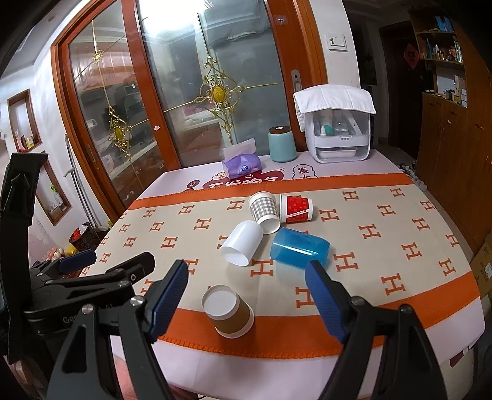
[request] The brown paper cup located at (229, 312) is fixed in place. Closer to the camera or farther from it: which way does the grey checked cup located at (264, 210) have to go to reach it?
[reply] Closer
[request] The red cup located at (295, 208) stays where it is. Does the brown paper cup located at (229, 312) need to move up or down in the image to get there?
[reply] Up
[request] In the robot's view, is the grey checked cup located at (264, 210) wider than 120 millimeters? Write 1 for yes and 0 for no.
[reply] 0
